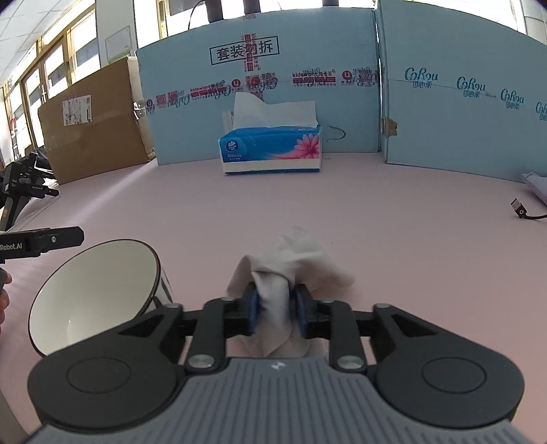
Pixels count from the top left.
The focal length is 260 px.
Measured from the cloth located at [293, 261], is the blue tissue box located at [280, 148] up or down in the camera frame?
Up.
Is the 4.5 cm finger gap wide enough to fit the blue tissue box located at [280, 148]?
Nope.
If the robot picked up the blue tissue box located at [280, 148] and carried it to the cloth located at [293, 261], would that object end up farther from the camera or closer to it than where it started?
Closer.
